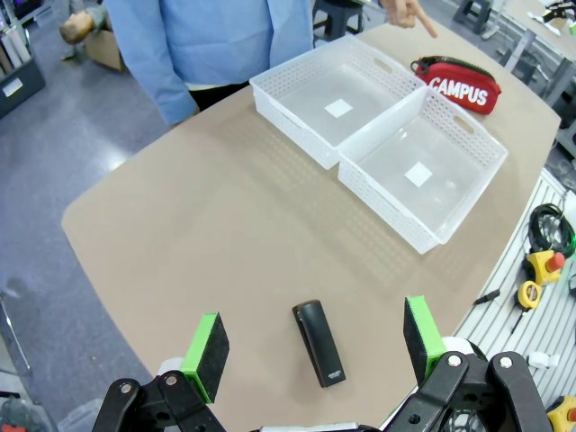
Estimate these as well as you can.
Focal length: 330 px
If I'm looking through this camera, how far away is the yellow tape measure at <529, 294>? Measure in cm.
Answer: 58.0 cm
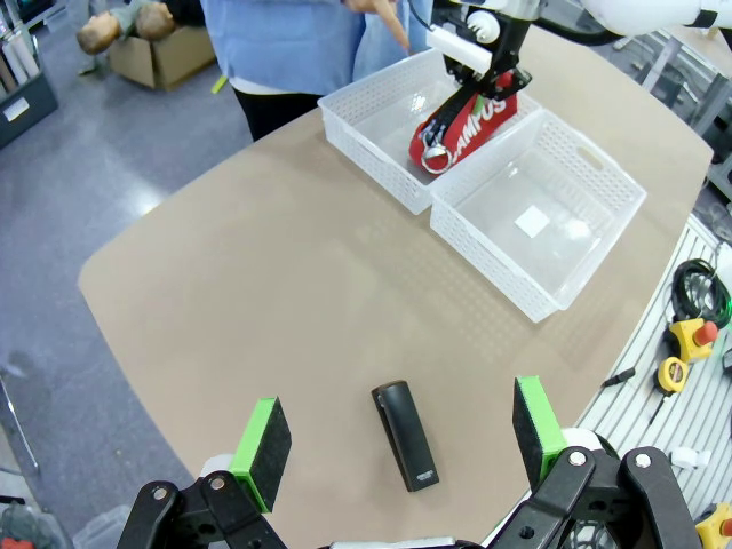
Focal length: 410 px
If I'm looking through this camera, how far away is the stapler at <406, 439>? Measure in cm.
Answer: 39.3 cm
